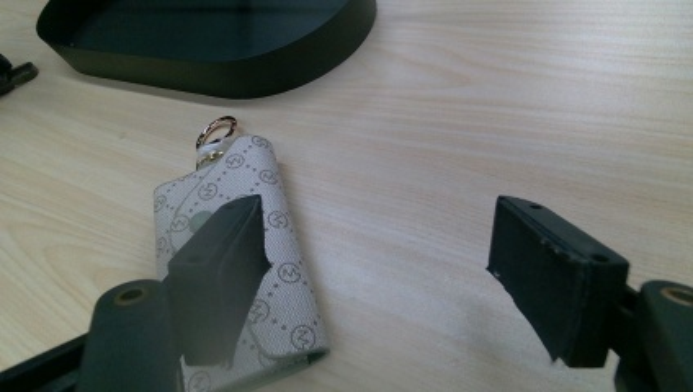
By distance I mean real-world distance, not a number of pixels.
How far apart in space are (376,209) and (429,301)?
0.154 ft

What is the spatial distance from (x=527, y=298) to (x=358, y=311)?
74 millimetres

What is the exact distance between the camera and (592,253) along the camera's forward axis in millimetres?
65

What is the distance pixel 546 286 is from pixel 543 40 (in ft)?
0.579

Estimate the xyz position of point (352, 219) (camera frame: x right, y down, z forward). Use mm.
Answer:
(3, 11, 164)

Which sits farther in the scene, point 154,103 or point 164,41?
point 164,41

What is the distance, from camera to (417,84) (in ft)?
0.657

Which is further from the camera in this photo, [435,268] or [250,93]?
[250,93]

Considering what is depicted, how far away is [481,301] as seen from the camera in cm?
13.4

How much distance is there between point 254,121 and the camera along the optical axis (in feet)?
0.700

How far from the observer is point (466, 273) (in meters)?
0.141

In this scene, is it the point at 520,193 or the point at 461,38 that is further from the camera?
the point at 461,38

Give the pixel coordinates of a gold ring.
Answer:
[216, 128]

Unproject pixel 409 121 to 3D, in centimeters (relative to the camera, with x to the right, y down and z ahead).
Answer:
(3.3, -3.9, 18.7)

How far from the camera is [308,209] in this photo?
172 millimetres

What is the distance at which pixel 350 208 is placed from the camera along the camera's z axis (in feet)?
0.550

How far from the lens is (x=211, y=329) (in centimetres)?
7.0

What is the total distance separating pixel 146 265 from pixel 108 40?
247 mm
